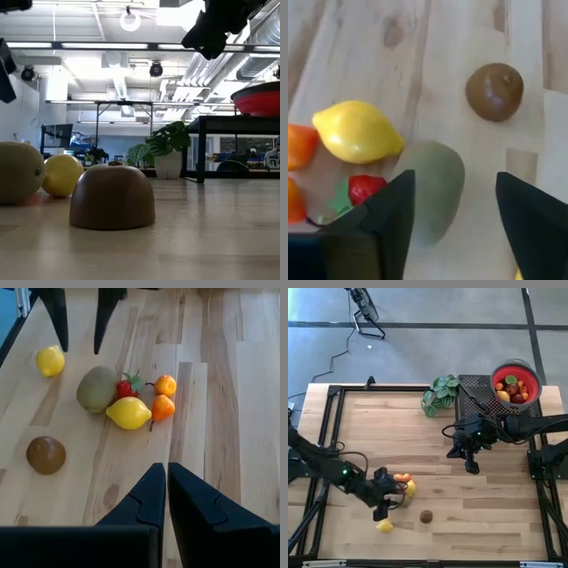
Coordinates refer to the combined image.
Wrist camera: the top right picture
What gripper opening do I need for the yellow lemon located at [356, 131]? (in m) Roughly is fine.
0.05 m

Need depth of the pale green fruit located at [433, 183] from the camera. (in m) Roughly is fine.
0.15 m

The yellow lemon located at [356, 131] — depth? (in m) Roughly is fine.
0.16 m

